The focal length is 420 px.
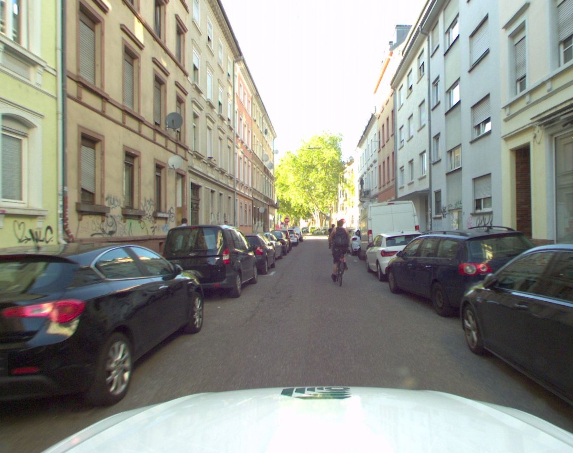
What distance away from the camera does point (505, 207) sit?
12.7 metres

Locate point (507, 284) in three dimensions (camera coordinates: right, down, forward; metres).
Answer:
(2.41, 0.62, 4.47)

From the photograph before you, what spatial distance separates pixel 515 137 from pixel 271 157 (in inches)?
1824

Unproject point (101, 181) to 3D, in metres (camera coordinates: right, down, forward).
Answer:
(-5.19, -1.26, 12.22)

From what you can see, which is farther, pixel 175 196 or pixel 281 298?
pixel 175 196

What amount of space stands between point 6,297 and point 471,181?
605 inches

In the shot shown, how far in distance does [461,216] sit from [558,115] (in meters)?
8.10

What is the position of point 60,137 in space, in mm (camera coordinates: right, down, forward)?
(-5212, -2039, 10079)

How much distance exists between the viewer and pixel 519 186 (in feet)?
40.3

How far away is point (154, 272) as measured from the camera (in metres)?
5.37

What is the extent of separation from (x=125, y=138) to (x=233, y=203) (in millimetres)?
17323

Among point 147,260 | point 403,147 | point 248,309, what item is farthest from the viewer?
point 403,147

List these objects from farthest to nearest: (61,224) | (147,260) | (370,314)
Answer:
(61,224), (370,314), (147,260)

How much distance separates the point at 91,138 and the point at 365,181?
135ft

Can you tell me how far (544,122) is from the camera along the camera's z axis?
33.3 ft

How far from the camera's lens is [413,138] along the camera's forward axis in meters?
24.8

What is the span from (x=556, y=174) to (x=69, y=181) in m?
12.0

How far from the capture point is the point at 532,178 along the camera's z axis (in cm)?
1096

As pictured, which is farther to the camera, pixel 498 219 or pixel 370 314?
pixel 498 219

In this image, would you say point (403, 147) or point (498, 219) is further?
point (403, 147)

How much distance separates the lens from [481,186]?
580 inches

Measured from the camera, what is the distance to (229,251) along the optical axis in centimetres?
952

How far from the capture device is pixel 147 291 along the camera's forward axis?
190 inches
